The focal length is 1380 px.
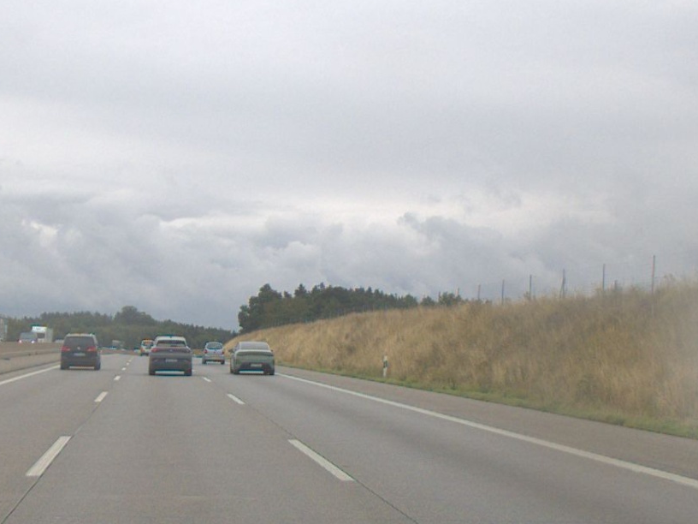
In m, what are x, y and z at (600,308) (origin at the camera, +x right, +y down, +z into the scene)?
(8.96, 1.63, 50.81)

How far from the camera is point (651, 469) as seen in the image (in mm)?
17230

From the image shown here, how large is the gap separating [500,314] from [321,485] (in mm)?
50084

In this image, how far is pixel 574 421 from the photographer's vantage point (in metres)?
27.3

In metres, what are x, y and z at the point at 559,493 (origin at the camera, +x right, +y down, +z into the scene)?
(2.14, 2.25, 14.30)

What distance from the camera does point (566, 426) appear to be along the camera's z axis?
2579 centimetres

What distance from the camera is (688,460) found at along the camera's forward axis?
1879 cm

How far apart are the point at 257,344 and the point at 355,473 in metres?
45.8

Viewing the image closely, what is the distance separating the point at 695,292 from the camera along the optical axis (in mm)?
43111

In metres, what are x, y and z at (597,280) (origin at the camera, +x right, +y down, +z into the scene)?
(9.59, 0.72, 55.19)

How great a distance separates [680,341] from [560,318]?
14.3m

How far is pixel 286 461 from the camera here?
17.2 meters

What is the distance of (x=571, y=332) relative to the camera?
50.0m

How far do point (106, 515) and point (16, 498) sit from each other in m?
1.50

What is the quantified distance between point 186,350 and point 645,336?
68.0 ft

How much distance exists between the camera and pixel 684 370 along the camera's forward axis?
36.2m

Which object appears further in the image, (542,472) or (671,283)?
(671,283)

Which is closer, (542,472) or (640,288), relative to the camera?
(542,472)

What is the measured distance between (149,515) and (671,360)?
28.0 metres

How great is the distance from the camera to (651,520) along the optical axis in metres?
12.2
